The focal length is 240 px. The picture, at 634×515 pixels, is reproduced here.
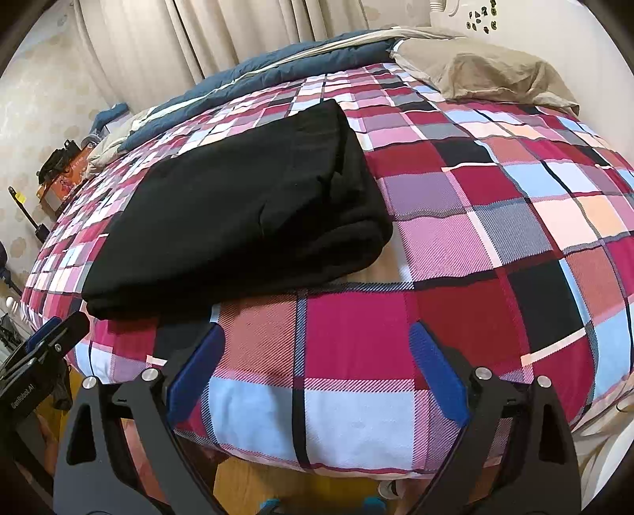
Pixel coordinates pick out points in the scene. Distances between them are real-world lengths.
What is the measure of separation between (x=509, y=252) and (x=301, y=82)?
0.76 m

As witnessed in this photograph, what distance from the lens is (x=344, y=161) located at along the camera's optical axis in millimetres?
159

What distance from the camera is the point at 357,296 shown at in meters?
0.15

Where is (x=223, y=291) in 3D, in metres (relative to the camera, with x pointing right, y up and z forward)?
(-0.066, -0.025, 0.159)

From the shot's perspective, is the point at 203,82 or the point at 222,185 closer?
the point at 222,185

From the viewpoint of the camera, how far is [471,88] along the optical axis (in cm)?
31.0

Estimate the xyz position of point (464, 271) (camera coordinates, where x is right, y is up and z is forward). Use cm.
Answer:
(9.4, -1.0, 13.7)

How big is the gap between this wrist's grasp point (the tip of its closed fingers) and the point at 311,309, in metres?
0.02

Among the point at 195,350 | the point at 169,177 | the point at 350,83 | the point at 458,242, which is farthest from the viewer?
the point at 350,83

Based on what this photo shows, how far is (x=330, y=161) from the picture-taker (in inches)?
5.92

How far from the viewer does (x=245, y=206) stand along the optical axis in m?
0.15

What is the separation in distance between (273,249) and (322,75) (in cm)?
82.2

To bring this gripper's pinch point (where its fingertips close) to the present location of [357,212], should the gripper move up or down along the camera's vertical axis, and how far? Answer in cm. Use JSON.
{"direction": "up", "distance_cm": 6.1}

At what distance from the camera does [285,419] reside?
0.11 m

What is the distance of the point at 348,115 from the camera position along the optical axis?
353 millimetres

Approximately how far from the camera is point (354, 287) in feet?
0.49

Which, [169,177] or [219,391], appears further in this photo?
[169,177]

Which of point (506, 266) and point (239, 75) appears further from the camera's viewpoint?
point (239, 75)

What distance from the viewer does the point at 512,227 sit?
14.6 cm

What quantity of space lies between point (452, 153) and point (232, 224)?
9.20 inches

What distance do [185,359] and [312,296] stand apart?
9.2cm

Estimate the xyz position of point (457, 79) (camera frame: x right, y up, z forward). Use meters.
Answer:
(0.257, 0.328, 0.307)

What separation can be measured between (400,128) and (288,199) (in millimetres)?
240

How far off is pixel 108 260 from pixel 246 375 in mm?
182

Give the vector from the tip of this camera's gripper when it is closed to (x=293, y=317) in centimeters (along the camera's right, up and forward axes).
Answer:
(-1.7, -0.2, 1.9)

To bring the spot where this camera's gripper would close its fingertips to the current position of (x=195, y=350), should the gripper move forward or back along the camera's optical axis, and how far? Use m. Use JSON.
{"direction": "back", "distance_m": 0.047}

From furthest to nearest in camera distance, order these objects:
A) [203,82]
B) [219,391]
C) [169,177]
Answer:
1. [203,82]
2. [169,177]
3. [219,391]
